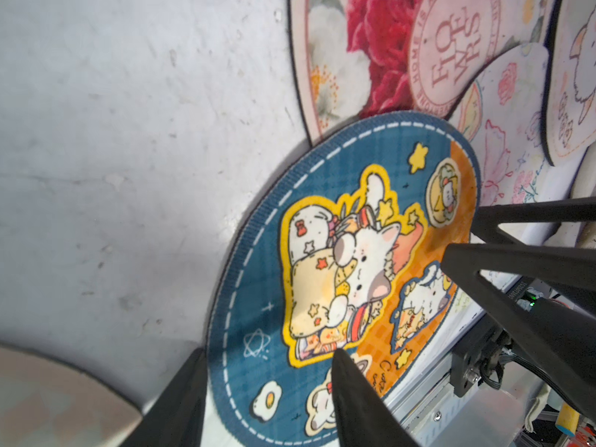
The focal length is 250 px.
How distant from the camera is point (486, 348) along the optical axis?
0.264 metres

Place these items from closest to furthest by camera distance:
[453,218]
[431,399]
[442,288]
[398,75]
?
[398,75]
[453,218]
[442,288]
[431,399]

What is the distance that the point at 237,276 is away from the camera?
8.9cm

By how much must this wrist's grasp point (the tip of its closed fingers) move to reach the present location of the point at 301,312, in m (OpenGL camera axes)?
(0.010, 0.012, -0.018)

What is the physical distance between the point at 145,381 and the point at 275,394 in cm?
6.1

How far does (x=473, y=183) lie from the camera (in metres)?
0.156

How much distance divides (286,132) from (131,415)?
4.20 inches

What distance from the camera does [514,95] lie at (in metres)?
0.162

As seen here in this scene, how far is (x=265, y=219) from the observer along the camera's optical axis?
8.9 centimetres

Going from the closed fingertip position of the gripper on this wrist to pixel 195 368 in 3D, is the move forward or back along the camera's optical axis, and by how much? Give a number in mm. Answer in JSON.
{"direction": "back", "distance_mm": 19}

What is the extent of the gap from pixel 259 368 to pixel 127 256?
0.072 metres

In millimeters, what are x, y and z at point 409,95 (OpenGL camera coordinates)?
(48, 52, -114)

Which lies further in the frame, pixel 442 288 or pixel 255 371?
pixel 442 288

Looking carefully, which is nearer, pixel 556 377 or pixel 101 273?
pixel 101 273

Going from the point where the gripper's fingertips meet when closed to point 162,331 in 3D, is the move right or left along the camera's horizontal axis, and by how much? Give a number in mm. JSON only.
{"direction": "left", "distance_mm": 37}

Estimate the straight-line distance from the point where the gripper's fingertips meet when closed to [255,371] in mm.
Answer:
19

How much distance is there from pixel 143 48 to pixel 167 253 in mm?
52

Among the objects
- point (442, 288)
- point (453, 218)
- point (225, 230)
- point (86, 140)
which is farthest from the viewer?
point (442, 288)

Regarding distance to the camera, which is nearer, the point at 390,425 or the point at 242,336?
the point at 390,425

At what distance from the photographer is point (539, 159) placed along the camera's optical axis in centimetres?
21.9

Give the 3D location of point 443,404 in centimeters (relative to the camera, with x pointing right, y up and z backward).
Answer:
(14.3, -16.9, -26.7)

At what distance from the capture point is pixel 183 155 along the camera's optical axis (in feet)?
0.229

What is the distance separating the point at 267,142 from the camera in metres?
0.084

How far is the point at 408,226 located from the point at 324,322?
0.063 metres

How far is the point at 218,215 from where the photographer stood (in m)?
0.081

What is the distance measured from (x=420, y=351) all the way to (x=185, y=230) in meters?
0.193

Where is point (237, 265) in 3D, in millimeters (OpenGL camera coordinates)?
(-22, -14, -88)
